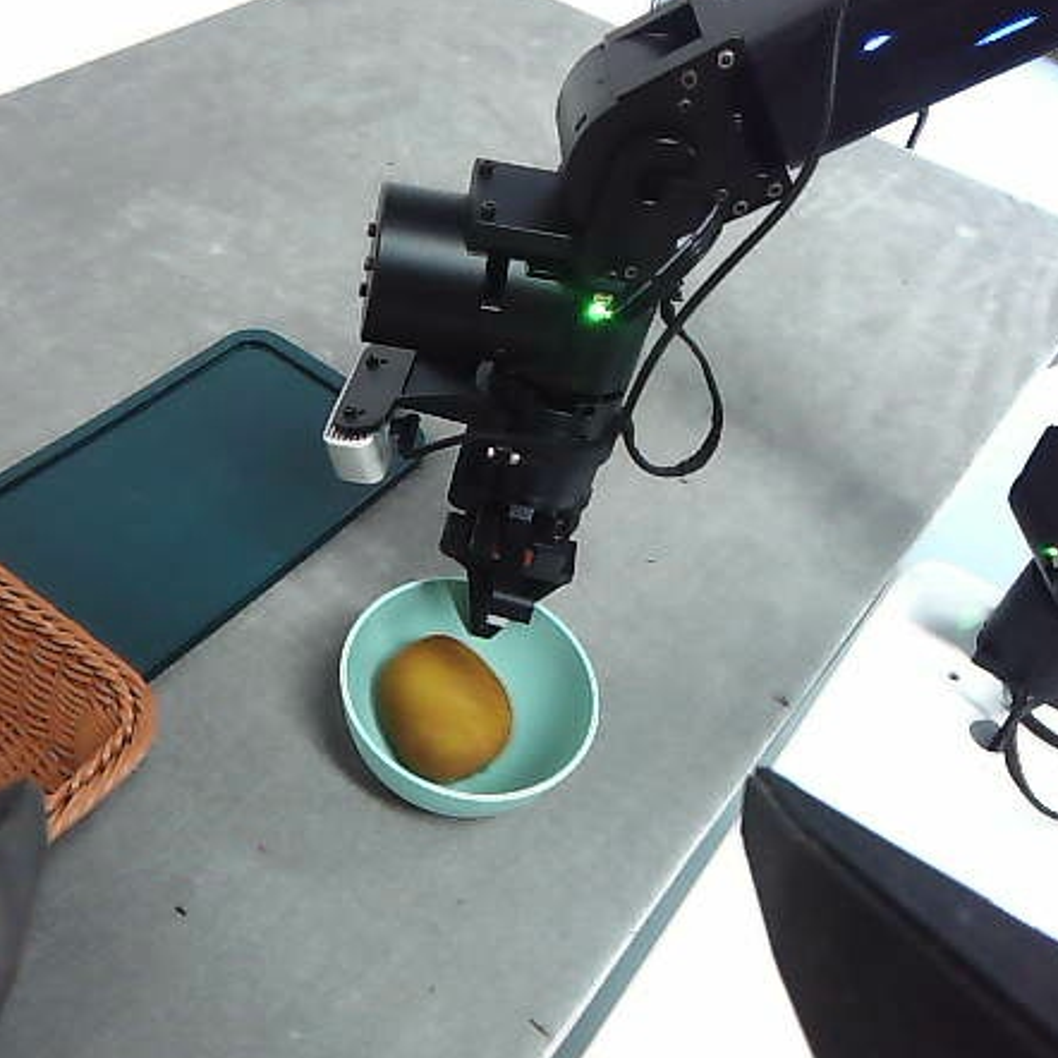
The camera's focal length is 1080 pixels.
Suppose two grippers wait at opposite side edges of the image. Which one, right or left, has the longer reach to the flat dark green tray @ 168,484?
=> Right
Panning which way, left or right, would carry the flat dark green tray @ 168,484 out of view before it ever reaches the centre?
=> Right
